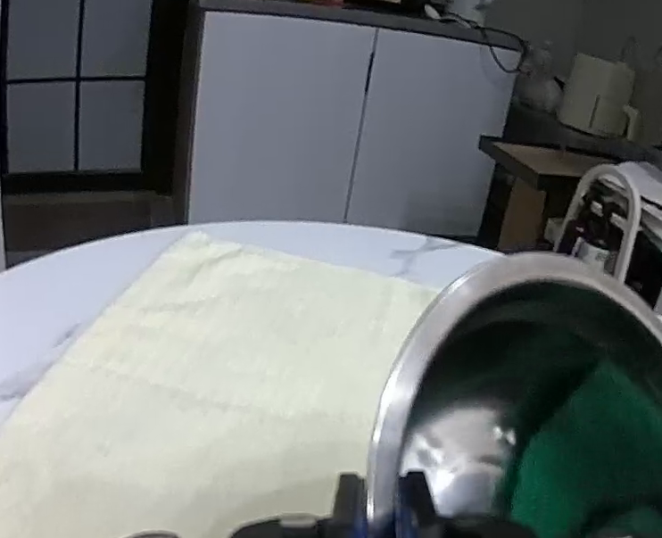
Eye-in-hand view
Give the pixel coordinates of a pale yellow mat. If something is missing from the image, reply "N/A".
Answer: (169, 401)
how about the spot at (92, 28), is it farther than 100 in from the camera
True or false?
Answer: false
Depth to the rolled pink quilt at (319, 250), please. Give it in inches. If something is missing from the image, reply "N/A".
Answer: N/A
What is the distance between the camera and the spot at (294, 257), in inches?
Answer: approx. 15.9 in
